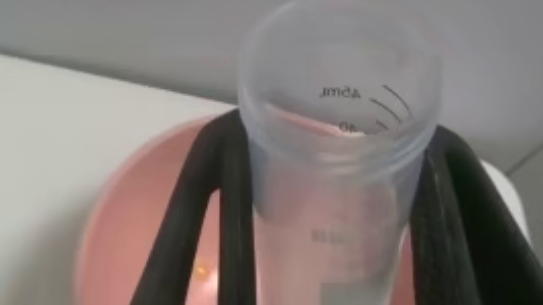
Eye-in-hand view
Measured from the camera, the spot at 350,202 is 11.0 cm away.
Measured from the camera, the spot at 468,301 is 8.5 cm away.
Measured from the camera, the spot at 151,167 is 24.1 cm away.
Measured from the camera, the spot at 462,1 is 29.7 cm away.
Measured from the camera, the spot at 57,15 is 30.2 cm away.
Measured from the camera, the spot at 190,88 is 34.5 cm away.
The actual distance between the spot at 462,1 and the spot at 350,202 is close to 21.4 cm.
The spot at 240,259 lies at roughly 9.5 cm from the camera.
